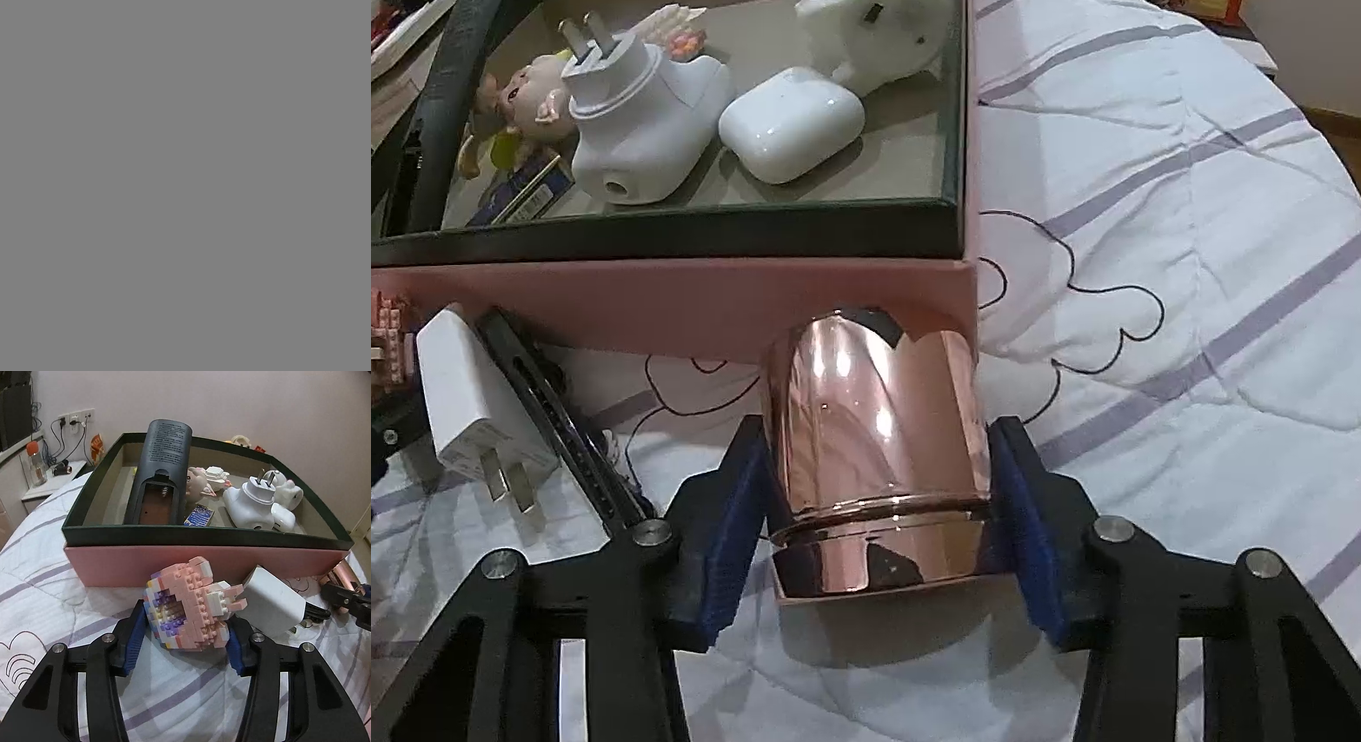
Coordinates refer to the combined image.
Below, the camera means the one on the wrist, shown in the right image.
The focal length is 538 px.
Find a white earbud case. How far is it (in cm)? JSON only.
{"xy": [793, 124], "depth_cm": 15.9}
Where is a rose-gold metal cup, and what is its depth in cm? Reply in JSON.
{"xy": [880, 450], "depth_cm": 8.9}
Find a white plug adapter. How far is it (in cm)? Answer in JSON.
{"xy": [637, 119], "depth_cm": 15.3}
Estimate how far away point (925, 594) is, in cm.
10.1
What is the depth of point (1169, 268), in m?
0.13
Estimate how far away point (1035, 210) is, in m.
0.15
